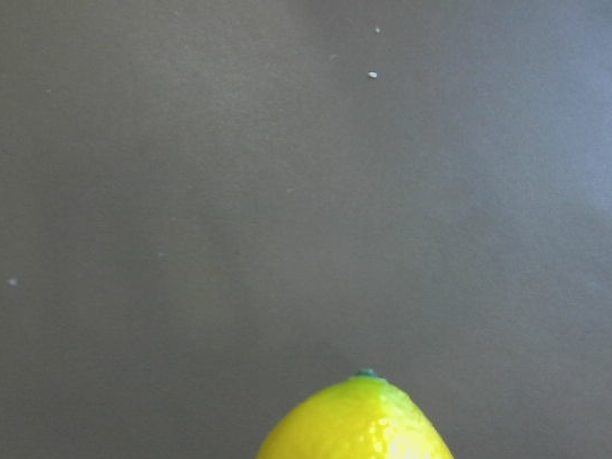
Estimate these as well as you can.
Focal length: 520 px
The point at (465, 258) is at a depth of 204 mm.
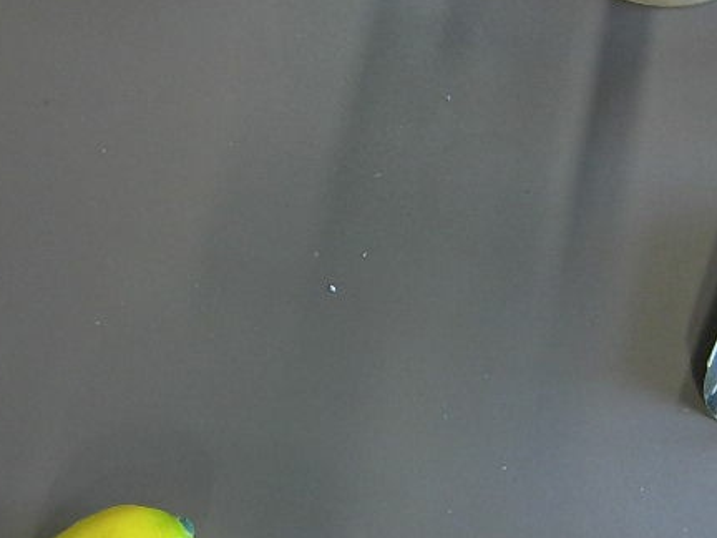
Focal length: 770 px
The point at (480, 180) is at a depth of 401 mm.
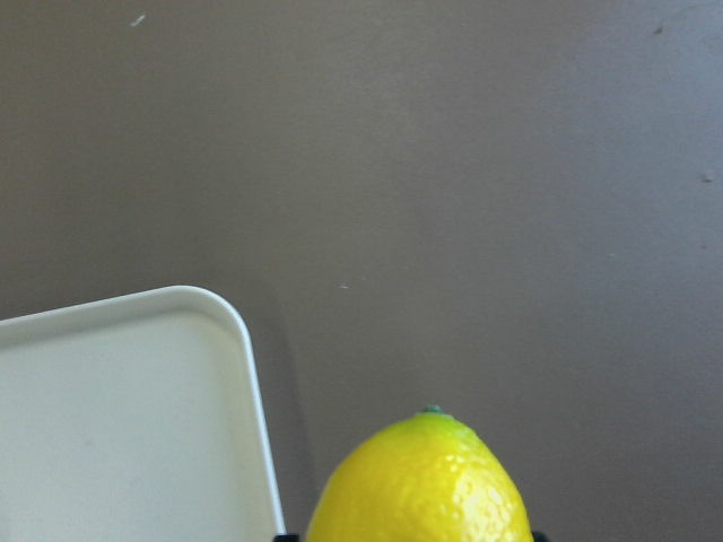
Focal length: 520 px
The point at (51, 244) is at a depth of 271 mm.
